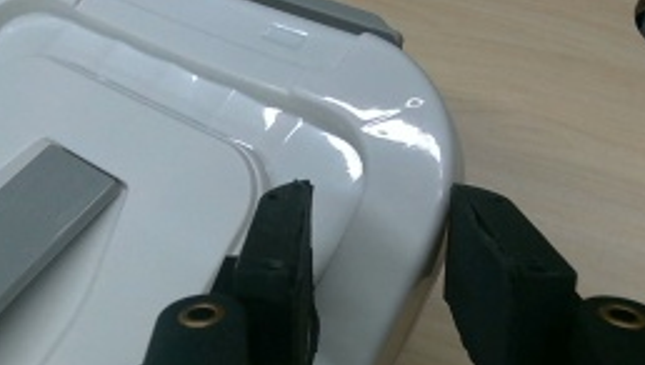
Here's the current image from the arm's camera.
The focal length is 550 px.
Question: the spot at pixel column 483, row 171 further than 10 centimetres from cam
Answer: Yes.

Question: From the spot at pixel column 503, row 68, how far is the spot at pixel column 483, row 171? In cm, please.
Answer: 5.7 centimetres.

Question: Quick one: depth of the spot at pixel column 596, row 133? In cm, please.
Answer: 24.3 centimetres.

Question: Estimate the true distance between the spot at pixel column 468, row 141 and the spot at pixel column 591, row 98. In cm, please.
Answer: 6.0 centimetres.

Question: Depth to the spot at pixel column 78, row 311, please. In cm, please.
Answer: 14.3 centimetres.

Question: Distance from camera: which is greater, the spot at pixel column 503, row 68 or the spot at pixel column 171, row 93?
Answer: The spot at pixel column 503, row 68.

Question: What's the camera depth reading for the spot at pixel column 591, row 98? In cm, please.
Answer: 25.1 centimetres.

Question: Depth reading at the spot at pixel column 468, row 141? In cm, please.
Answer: 25.7 centimetres.

